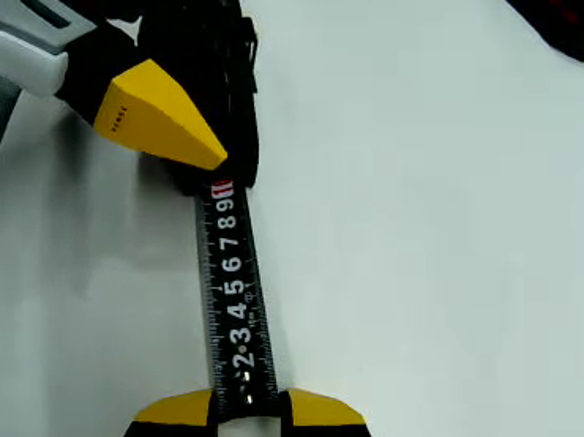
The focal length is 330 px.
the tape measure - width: 2 centimeters.
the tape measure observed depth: 10 centimeters.
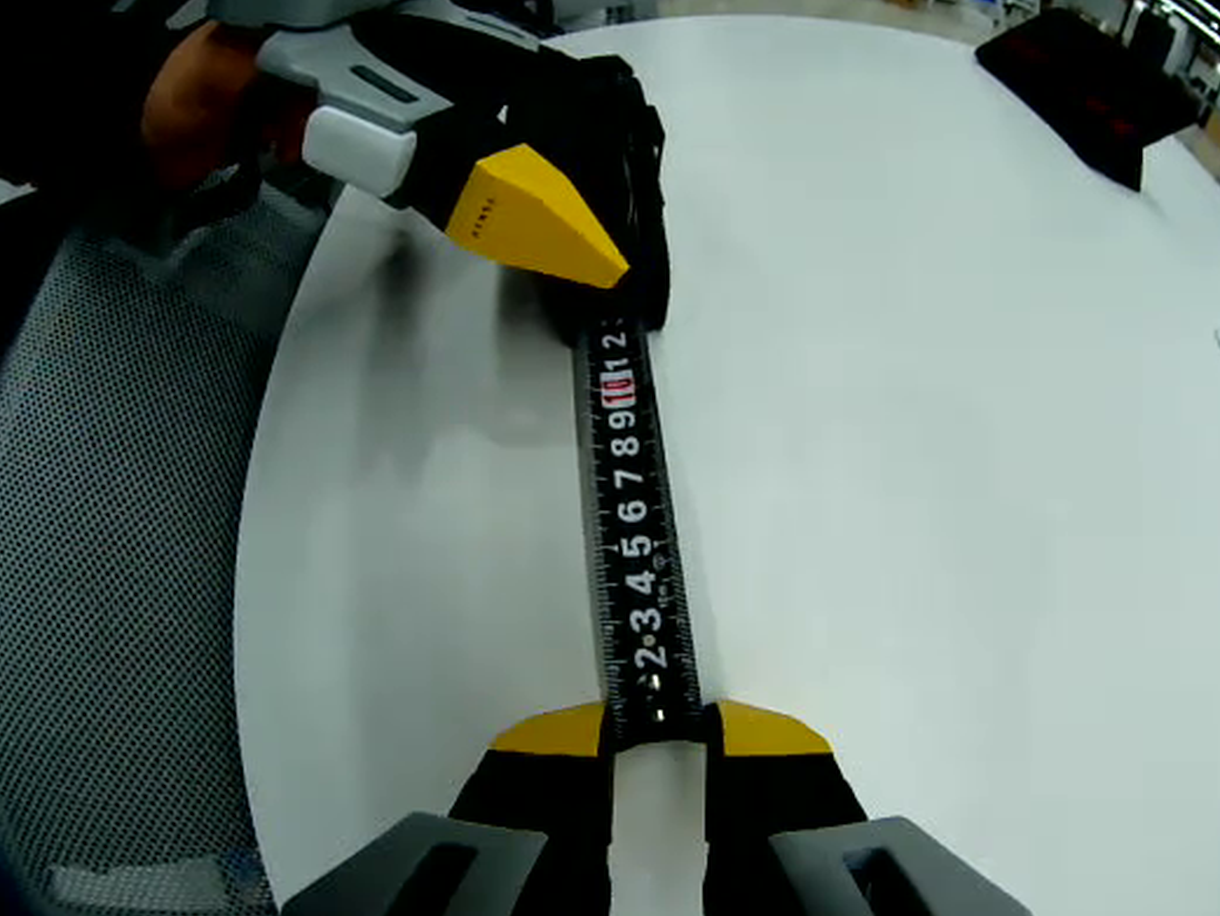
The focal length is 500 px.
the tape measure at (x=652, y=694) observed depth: 11 centimeters.
